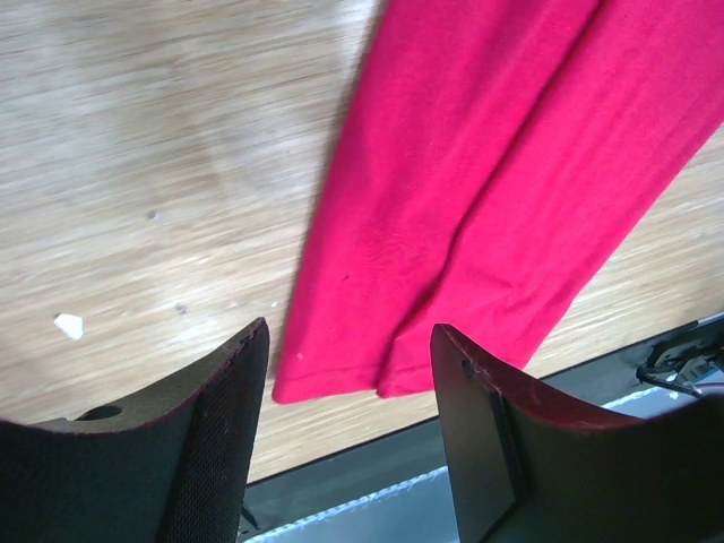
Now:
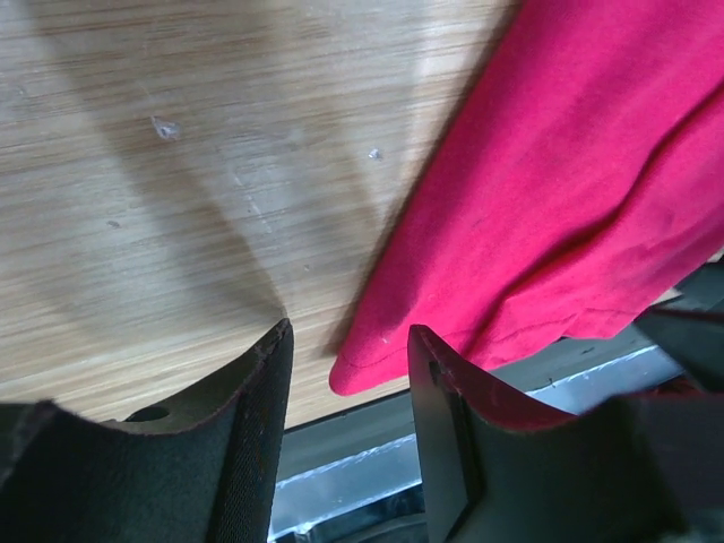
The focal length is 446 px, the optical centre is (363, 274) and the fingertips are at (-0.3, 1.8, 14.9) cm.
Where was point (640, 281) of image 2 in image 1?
[516, 333]
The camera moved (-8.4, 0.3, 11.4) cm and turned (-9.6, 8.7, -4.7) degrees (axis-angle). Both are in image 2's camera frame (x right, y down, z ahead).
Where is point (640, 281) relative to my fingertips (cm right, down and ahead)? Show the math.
Same point in image 1: (516, 333)
Lens distortion: small
Corrected for the turn = (516, 333) rotated by (9.6, -8.7, 4.7) degrees = (440, 266)
Disparity in x = 440 − 640 = -200 px
Pixels from centre = 440 − 363 = 77 px
Depth = (focal length × move right − pixels from centre × move ahead) ÷ disparity = (446 × (-8.4) − 77 × 11.4) ÷ (-200) = (-3746.4 − 877.8) ÷ (-200) = -4624.2 ÷ (-200) = 23.1 cm
Right of the camera ≈ 14.6 cm
Down from the camera ≈ 0.4 cm
Offset = (right, down, depth) − fingertips = (14.6, 0.4, 23.1) − (-0.3, 1.8, 14.9) = (14.9, -1.4, 8.2) cm
If I closed now, would that point be between the fingertips? no
